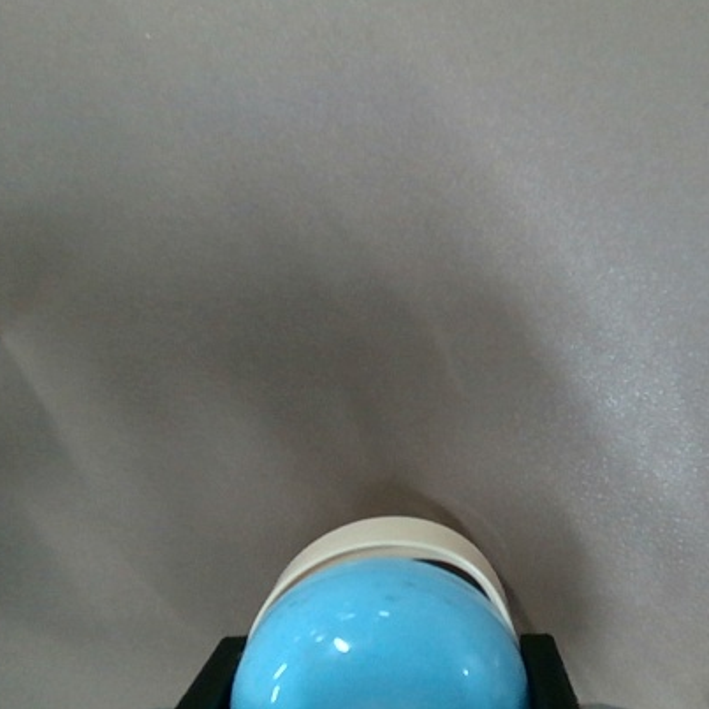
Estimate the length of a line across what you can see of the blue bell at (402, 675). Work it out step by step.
Physical size ≈ 5.4 cm
Endpoints: (236, 675), (525, 675)
Size in the image = 525 − 236 = 289 px
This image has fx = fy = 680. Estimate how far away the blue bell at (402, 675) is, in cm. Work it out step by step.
Distance from the camera = focal length × physical size ÷ size in the image = 680 × 5.4 ÷ 289 = 12.7 cm
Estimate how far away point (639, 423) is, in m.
0.15
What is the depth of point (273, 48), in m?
0.15
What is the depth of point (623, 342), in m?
0.15
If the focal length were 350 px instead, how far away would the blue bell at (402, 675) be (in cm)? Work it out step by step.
Distance from the camera = focal length × physical size ÷ size in the image = 350 × 5.4 ÷ 289 = 6.5 cm
